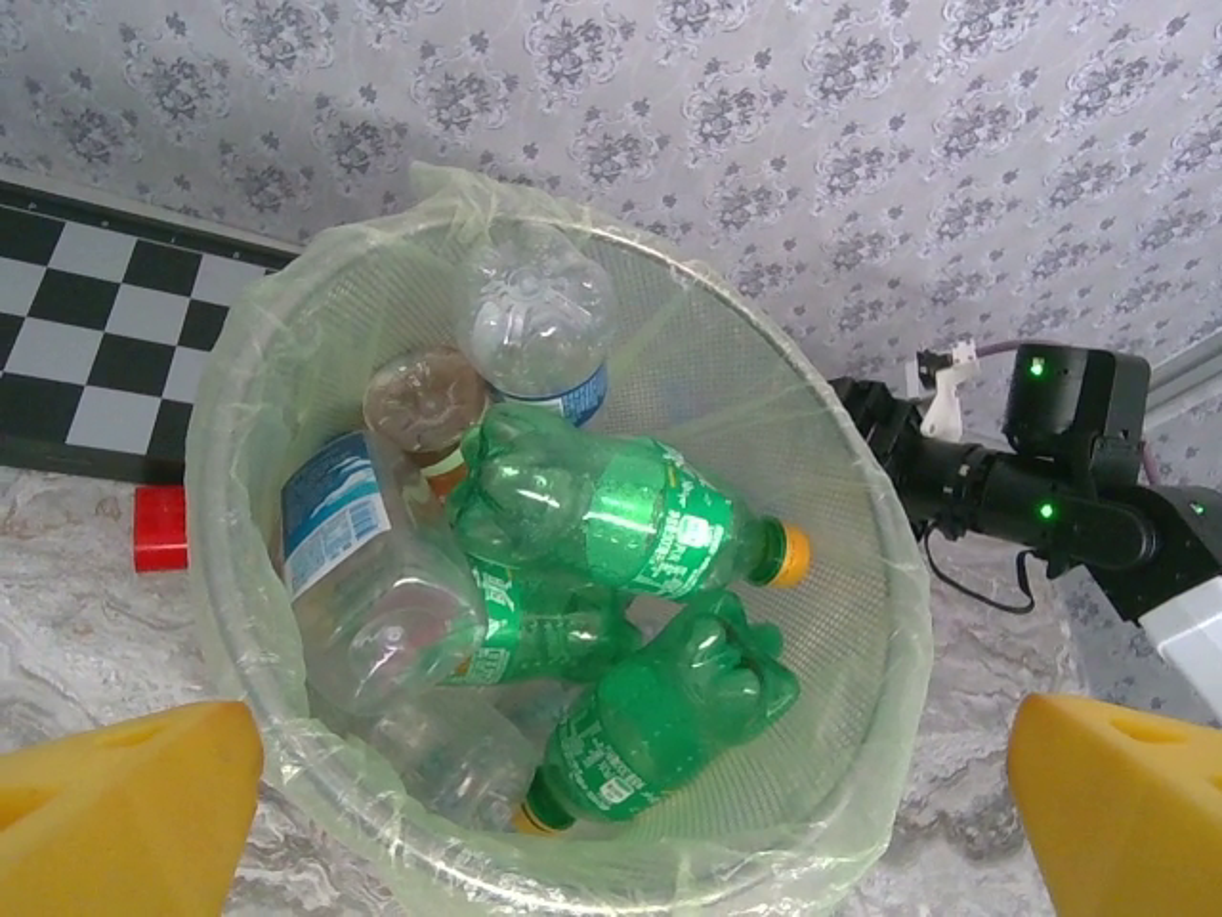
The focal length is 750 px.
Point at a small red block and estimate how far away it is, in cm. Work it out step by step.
Location: (161, 528)
Opposite edges: (160, 486), (160, 570)
Span in the image = 570 - 486 = 84 px
True span ~ 5.1 cm
Depth = focal length * true span / span in the image = 750 * 5.1 / 84 = 45.5 cm
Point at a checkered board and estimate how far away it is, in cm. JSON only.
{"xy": [77, 327], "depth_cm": 45.2}
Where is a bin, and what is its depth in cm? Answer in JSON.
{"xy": [842, 497], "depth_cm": 33.6}
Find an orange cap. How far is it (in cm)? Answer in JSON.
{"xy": [795, 556], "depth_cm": 33.6}
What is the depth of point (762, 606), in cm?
36.0
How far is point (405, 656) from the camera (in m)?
0.232
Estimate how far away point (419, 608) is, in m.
0.230
